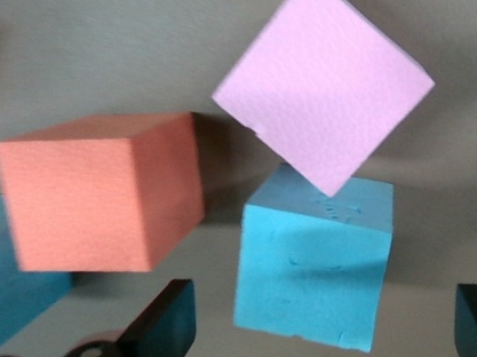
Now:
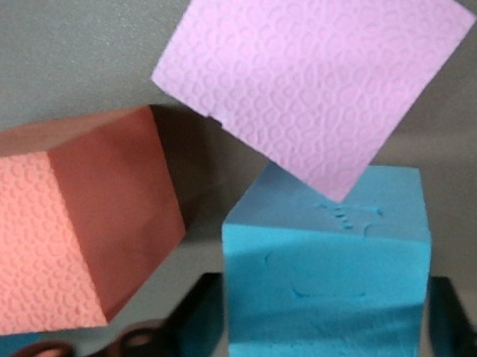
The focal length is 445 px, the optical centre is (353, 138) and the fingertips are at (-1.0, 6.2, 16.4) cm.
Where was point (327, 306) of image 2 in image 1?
[312, 273]
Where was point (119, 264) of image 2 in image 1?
[162, 228]
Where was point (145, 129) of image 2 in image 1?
[187, 131]
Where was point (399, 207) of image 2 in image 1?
[373, 208]
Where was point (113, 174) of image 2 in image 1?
[164, 161]
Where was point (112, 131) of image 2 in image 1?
[167, 128]
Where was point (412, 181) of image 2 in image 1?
[386, 192]
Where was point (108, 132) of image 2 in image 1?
[164, 129]
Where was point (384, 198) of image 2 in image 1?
[364, 201]
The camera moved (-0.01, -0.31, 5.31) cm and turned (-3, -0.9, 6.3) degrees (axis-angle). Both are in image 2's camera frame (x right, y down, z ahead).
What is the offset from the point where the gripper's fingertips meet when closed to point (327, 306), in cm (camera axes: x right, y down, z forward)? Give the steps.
In image 1: (312, 273)
Lens distortion: small
Without the rotation = (312, 273) rotated by (3, 0.9, -6.3) degrees = (333, 251)
Parallax in y = 251 − 306 = -55 px
Pixels from centre = 251 − 138 = 113 px
Depth = (focal length × move down − pixels from centre × move ahead) / parallax = (445 × (-0.31) − 113 × 5.31) / (-55) = (-137.95 − 600.03) / (-55) = -737.98 / (-55) = 13.4 cm
Right of the camera = (x − centre x) × depth / focal length = (327 − 353) × 13.4 / 445 = -0.8 cm
Down from the camera = (y − centre y) × depth / focal length = (306 − 138) × 13.4 / 445 = 5.1 cm
From the fingertips = (right, down, depth) − fingertips = (-0.8, 5.1, 13.4) − (-1.0, 6.2, 16.4) = (0.2, -1.1, -3.0) cm
Between the fingers? maybe
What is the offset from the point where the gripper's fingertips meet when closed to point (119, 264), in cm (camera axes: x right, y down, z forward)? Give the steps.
In image 1: (162, 228)
Lens distortion: small
Without the rotation = (162, 228) rotated by (3, 0.9, -6.3) degrees = (182, 223)
Parallax in x = 182 − 119 = 63 px
Pixels from centre = 182 − 353 = -171 px
Depth = (focal length × move right − pixels from centre × move ahead) / parallax = (445 × (-0.01) − (-171) × 5.31) / 63 = (-4.45 − (-908.01)) / 63 = 903.56 / 63 = 14.3 cm
Right of the camera = (x − centre x) × depth / focal length = (119 − 353) × 14.3 / 445 = -7.5 cm
Down from the camera = (y − centre y) × depth / focal length = (264 − 138) × 14.3 / 445 = 4.0 cm
From the fingertips = (right, down, depth) − fingertips = (-7.5, 4.0, 14.3) − (-1.0, 6.2, 16.4) = (-6.5, -2.2, -2.1) cm
Between the fingers? no
